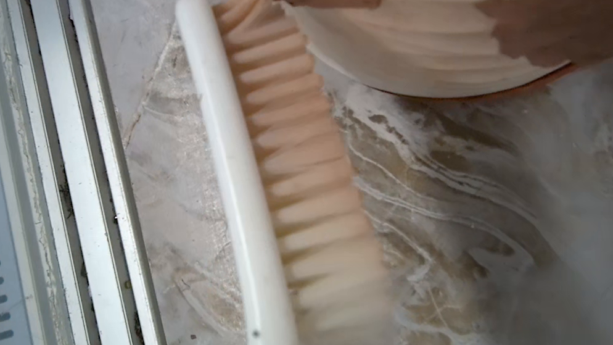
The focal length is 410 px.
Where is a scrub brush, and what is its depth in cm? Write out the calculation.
Pixel: (315, 284)
Opposite edges: (234, 256), (374, 237)
Apparent size = √((374 - 234)² + (256 - 237)²) = 141 px
Actual size ≈ 3.0 cm
Distance = focal length · actual size / apparent size = 410 · 3.0 / 141 = 8.7 cm
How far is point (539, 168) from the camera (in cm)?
21.2
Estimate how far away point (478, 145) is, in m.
0.219
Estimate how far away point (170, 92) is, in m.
0.262
